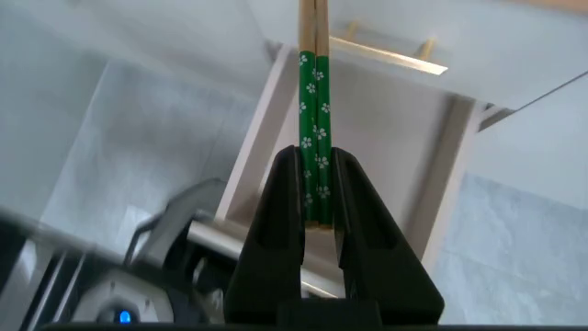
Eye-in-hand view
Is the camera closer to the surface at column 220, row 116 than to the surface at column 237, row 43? No
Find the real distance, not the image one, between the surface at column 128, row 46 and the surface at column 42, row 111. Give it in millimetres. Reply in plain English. The direct distance between the surface at column 128, row 46 and the surface at column 42, row 111 works out to 502 millimetres.
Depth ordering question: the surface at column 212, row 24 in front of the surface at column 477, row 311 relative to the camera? Yes
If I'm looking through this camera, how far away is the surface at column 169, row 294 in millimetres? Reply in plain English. Seen from the camera, the surface at column 169, row 294 lies at a depth of 388 millimetres.
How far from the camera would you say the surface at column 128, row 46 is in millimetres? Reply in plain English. The surface at column 128, row 46 lies at roughly 779 millimetres from the camera.
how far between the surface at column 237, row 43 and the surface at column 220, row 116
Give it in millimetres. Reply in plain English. The straight-line distance between the surface at column 237, row 43 and the surface at column 220, row 116 is 576 millimetres.
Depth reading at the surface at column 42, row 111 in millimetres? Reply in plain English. The estimated depth of the surface at column 42, row 111 from the camera is 1016 millimetres.
